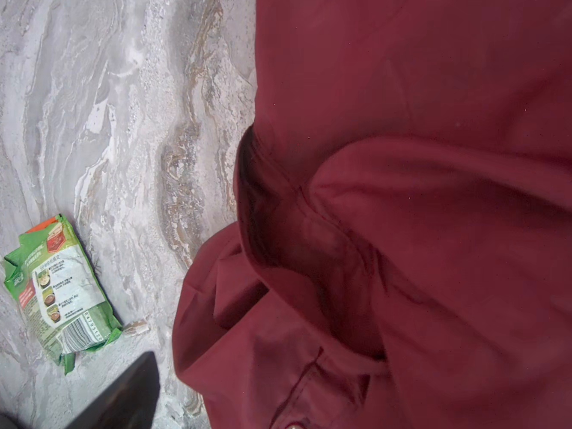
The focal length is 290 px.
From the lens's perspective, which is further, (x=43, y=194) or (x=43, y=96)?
(x=43, y=194)

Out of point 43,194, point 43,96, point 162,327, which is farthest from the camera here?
point 43,194

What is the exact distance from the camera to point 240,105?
0.192m

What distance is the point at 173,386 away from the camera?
10.57 inches

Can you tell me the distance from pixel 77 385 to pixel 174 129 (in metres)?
0.324

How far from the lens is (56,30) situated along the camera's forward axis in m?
0.257

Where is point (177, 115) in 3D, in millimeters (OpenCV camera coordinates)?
(-83, -71, 215)

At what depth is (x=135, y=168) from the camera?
0.243 m

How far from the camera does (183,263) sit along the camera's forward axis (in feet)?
0.780

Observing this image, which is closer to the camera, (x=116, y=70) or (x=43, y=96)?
(x=116, y=70)

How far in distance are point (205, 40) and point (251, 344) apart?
0.184 meters

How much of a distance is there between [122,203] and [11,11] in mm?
233

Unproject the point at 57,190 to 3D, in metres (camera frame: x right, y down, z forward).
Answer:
(-0.242, -0.024, 0.297)

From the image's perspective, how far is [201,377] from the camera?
15.2 centimetres

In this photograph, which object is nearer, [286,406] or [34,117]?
[286,406]

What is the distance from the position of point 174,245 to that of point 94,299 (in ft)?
0.377

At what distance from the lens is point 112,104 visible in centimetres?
24.2

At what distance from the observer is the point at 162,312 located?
10.16 inches

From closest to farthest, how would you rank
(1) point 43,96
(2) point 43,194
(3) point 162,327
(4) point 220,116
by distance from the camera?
(4) point 220,116 < (3) point 162,327 < (1) point 43,96 < (2) point 43,194

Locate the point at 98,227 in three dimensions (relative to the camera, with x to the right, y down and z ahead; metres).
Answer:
(-0.185, 0.012, 0.278)

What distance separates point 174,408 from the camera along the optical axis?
0.898ft

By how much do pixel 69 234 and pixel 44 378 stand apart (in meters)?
0.227

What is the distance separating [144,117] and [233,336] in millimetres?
180
